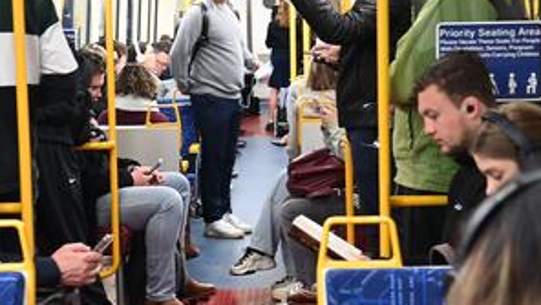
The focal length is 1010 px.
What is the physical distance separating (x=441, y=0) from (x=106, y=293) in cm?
222

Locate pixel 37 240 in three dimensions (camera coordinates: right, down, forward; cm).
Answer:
(-98, 37, 422)

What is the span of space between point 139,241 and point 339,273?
9.99 feet

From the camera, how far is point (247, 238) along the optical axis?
7.00 metres

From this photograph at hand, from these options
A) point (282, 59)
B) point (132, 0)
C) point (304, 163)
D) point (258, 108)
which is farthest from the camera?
point (258, 108)

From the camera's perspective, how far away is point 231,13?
7.10 metres

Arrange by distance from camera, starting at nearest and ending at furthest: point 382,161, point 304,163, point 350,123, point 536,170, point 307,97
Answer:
point 536,170 → point 382,161 → point 350,123 → point 304,163 → point 307,97

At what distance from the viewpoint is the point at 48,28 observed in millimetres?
3691

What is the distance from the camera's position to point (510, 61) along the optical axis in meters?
3.24

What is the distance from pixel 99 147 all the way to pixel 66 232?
449mm

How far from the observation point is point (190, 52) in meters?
6.68

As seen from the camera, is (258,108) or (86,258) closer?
(86,258)

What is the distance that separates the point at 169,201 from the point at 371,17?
1569 mm

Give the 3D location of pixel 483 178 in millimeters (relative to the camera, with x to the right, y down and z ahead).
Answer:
(591, 71, 2844)

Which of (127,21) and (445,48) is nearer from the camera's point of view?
(445,48)

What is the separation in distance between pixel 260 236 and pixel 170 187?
0.58m

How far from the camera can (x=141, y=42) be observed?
15.4 metres

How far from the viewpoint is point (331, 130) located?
5.19 m

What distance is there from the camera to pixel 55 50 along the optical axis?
3.75 metres

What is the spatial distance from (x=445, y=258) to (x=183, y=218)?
2.64m

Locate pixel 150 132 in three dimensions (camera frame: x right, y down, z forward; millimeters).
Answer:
(-755, -127, 6351)

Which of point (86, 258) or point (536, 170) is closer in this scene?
point (536, 170)

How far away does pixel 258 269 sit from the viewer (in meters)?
5.98
